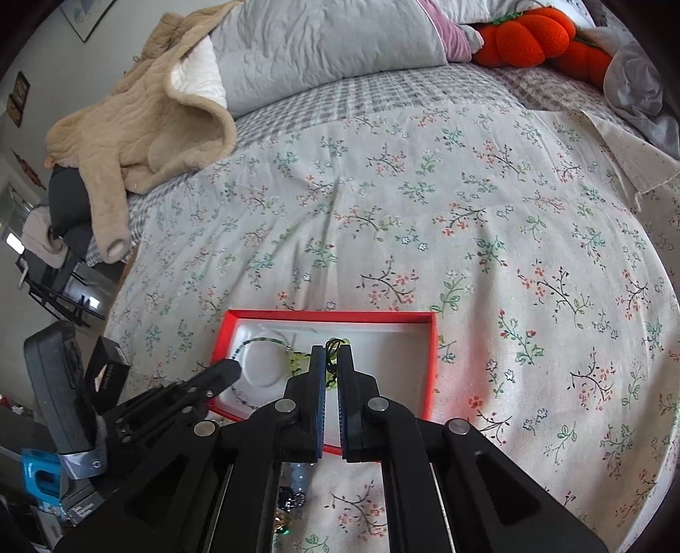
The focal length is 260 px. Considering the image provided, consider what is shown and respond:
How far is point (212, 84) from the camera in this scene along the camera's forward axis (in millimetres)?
465

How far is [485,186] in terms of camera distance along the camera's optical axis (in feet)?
0.854

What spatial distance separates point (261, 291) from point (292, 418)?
0.765 ft

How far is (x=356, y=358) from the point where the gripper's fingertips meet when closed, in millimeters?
50

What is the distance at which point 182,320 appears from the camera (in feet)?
1.074

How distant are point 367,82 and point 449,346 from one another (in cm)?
58.4

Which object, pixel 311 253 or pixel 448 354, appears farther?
pixel 311 253

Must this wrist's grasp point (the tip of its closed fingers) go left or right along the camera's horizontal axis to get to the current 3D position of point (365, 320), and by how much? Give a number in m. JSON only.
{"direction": "right", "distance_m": 0.021}

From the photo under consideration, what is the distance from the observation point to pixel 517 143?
250mm

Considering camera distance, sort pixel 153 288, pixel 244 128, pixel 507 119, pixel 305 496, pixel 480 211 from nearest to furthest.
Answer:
pixel 305 496
pixel 480 211
pixel 507 119
pixel 153 288
pixel 244 128

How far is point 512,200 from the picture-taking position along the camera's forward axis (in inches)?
8.99

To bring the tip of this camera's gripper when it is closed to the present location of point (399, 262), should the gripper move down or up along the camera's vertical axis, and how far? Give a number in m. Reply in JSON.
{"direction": "up", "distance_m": 0.060}

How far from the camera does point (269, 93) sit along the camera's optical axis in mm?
539

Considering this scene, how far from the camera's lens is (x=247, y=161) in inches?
16.42

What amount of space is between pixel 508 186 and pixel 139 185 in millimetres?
1084

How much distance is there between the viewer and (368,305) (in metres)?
0.235

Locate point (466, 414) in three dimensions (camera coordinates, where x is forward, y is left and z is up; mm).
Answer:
(160, -100, -94)

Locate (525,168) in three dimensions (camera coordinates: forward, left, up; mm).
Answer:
(246, -253, 156)

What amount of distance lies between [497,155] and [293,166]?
0.305 metres

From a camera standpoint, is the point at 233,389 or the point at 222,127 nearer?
the point at 233,389

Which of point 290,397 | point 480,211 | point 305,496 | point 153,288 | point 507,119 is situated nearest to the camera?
point 290,397

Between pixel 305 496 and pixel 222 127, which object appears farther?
pixel 222 127

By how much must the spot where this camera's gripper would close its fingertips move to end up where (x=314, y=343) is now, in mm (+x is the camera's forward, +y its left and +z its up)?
(68, 15, -6)

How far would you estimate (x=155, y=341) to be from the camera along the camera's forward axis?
1.081 ft

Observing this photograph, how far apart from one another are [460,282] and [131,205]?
106.9 centimetres

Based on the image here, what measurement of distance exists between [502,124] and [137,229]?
91.8cm

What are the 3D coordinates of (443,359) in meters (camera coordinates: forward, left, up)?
(0.191, -0.089, -0.058)
